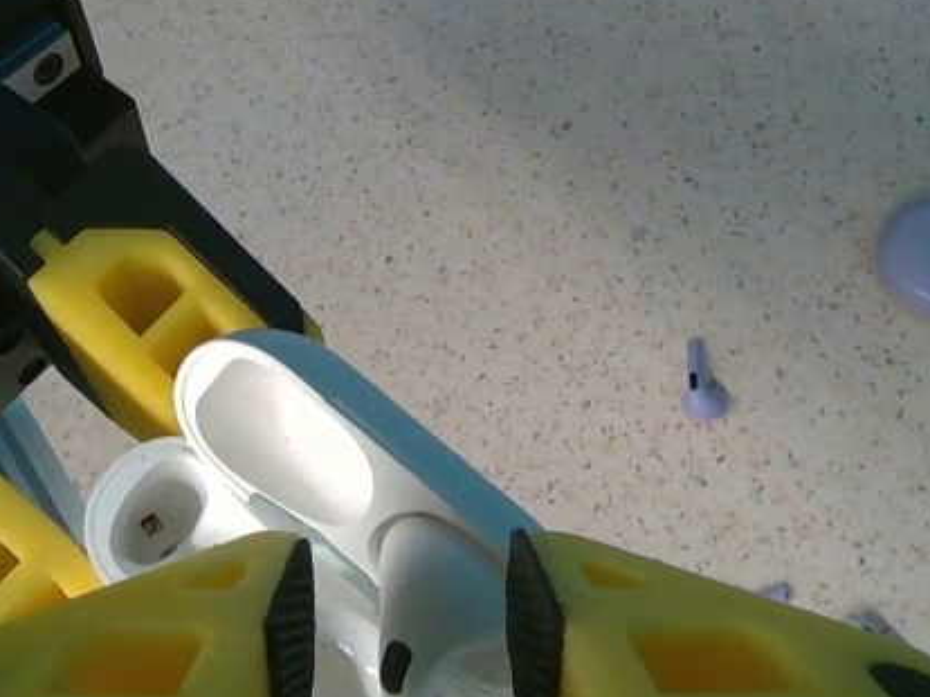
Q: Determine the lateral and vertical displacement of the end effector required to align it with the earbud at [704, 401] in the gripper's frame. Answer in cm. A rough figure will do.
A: right by 12, down by 14
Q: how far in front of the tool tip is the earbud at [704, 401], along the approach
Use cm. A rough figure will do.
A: 22
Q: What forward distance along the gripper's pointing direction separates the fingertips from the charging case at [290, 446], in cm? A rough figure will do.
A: 2
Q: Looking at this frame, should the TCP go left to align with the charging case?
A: Yep
